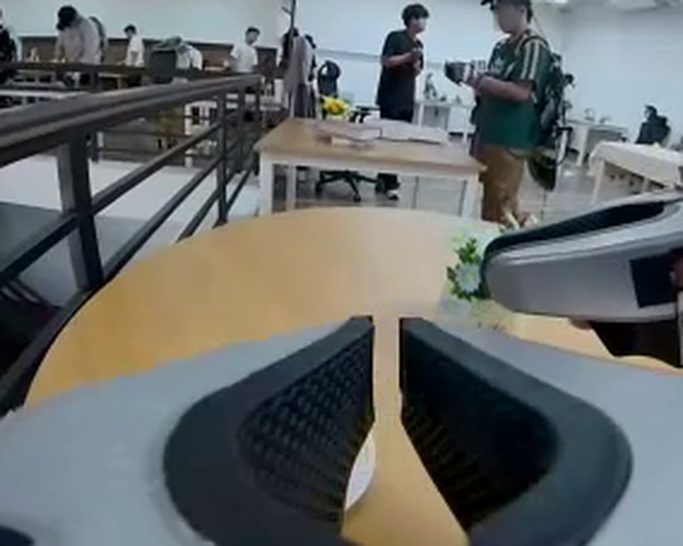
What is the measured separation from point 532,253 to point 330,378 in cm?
8.5

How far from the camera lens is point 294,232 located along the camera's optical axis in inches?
30.07

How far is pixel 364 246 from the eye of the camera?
727 mm

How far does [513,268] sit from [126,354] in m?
0.444

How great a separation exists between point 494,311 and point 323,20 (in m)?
5.765

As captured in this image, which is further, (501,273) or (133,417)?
(501,273)

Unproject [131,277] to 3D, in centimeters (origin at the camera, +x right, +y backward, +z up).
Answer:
(-32.7, -55.5, -2.3)

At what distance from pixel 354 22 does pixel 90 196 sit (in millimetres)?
5471

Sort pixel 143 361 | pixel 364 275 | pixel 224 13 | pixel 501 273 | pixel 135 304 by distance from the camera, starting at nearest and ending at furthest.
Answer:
pixel 501 273, pixel 143 361, pixel 135 304, pixel 364 275, pixel 224 13

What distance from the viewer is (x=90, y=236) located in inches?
28.53

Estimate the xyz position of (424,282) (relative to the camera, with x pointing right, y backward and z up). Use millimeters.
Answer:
(141, -629, -20)

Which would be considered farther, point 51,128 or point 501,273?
point 51,128

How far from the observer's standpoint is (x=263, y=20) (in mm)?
4725

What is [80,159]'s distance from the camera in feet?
2.104

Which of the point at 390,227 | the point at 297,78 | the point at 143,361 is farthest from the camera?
the point at 297,78

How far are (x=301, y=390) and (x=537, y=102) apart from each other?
224.3 cm

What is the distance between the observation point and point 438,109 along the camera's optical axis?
5463mm

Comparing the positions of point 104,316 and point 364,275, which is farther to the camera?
point 364,275

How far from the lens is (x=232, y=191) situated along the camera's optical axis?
2.485 metres

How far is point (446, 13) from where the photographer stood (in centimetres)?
459.7

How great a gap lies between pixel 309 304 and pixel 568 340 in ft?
1.259

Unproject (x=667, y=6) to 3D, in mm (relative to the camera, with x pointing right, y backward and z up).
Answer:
(5085, -3200, 3687)

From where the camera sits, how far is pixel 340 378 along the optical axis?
0.367 ft
